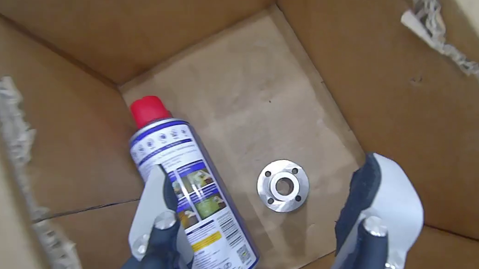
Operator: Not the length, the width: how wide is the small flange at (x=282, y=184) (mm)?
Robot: about 58 mm
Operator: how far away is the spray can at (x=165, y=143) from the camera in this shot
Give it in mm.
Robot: about 190 mm
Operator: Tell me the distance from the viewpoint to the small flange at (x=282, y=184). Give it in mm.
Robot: about 246 mm
